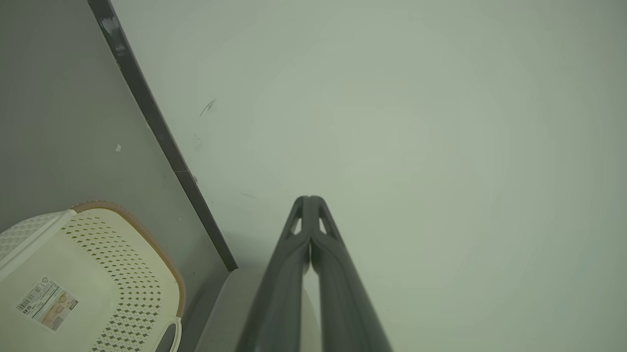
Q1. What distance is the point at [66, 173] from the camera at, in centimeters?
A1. 40.0 cm.

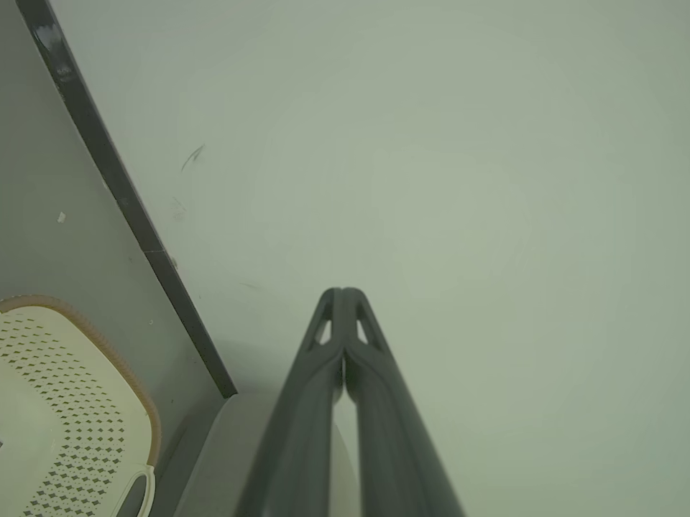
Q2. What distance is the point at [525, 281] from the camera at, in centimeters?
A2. 55.7 cm.

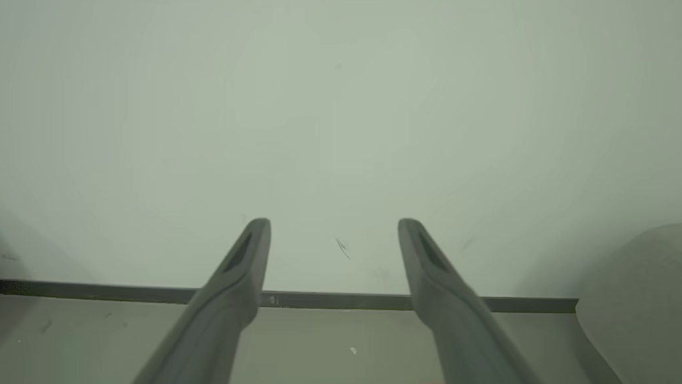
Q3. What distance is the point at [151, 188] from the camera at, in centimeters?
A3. 60.3 cm.

